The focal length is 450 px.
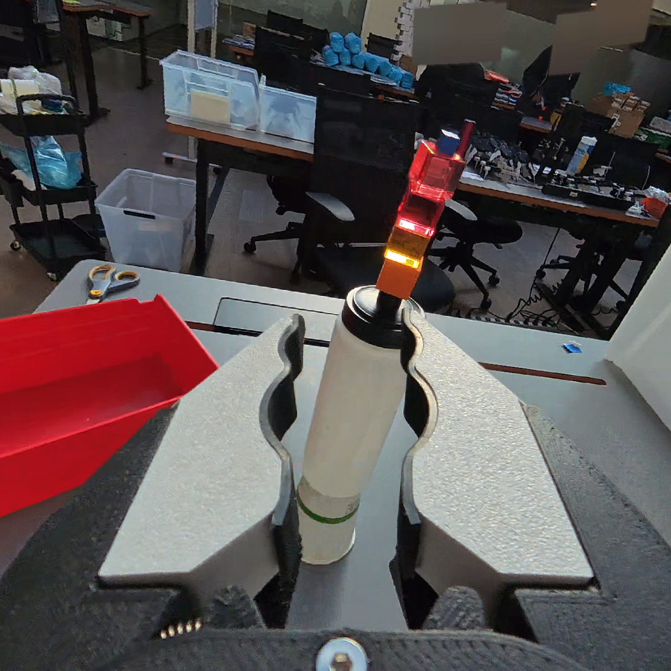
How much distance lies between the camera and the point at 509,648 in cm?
4.9

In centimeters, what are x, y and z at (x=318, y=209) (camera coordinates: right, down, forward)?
(-5.3, -42.4, 153.5)

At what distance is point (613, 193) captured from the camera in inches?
94.97

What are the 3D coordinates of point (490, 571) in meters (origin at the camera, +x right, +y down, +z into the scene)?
(0.022, 0.034, 0.061)

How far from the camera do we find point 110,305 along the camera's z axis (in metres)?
0.627

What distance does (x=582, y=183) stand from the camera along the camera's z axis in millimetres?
2366

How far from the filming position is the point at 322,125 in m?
1.642

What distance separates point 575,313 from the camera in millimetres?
2865

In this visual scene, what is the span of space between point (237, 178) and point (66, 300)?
10.385 feet

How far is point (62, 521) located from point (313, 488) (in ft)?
1.277

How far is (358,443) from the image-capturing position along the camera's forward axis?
385 millimetres

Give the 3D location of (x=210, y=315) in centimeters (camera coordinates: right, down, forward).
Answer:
(-22.4, -3.6, 82.3)

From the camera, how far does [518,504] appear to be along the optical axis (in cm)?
7.0

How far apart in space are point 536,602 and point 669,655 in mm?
15

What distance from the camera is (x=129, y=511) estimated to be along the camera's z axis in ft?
0.239
